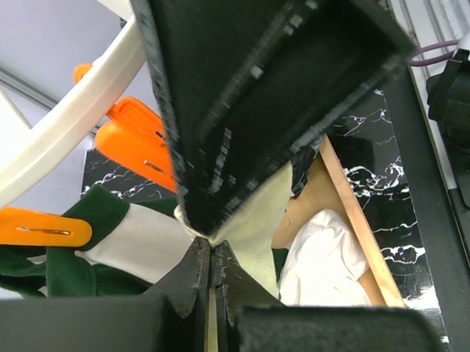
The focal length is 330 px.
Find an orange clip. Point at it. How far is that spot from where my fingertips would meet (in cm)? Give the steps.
Where the fingertips would meet: pixel (214, 248), depth ≈ 14.9 cm
Orange clip: pixel (13, 225), depth ≈ 15.6 cm
Ahead = object depth - fingertip depth = 15.6 - 14.9 = 0.7 cm
Right of the fingertips ≈ -9.6 cm
Down from the fingertips ≈ -1.0 cm
Distance = √(ahead² + right² + down²) = √(0.7² + (-9.6)² + (-1.0)²) = 9.7 cm
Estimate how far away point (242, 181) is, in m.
0.098
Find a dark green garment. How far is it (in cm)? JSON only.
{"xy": [68, 276], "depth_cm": 18.6}
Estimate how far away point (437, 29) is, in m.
0.486
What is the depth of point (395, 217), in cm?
44.5
